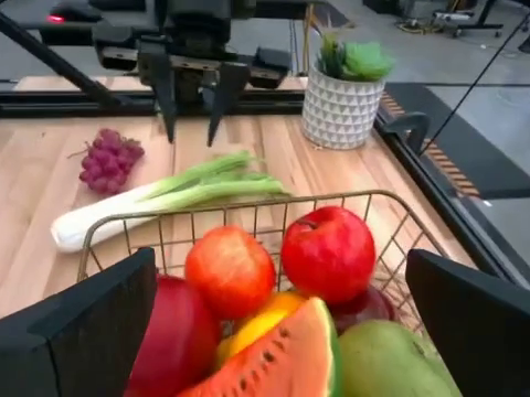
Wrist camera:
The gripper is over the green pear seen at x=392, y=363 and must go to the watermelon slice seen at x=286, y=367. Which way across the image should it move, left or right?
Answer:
left
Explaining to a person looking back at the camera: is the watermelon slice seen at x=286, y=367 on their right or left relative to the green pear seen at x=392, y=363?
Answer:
right
